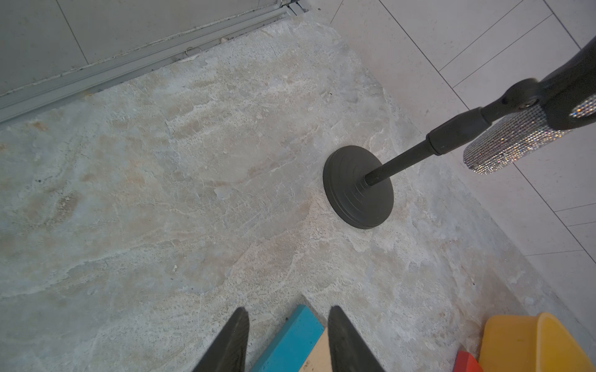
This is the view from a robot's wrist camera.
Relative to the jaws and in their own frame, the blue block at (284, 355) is 0.00 meters left, 0.11 meters down and 0.04 meters forward.
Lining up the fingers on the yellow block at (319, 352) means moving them 0.03 meters right and 0.12 meters down.
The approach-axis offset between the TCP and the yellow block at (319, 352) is 0.05 meters.
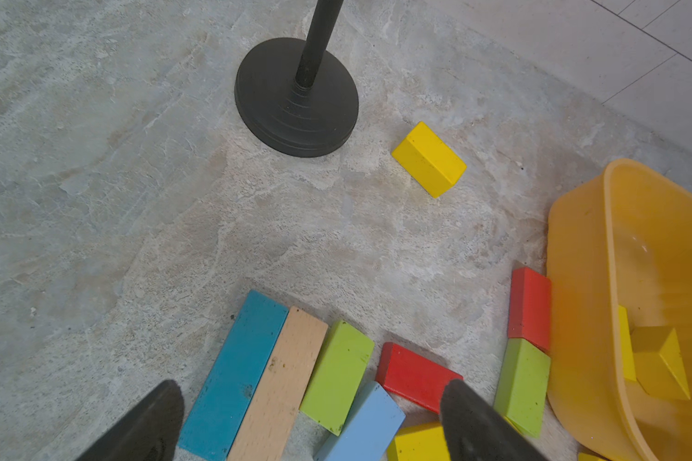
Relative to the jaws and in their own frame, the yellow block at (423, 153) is 0.09 meters right, 0.01 meters up and 0.19 meters forward.
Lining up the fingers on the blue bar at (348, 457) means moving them 0.02 meters right and 0.12 meters down.
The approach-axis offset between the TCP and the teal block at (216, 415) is 0.05 meters.
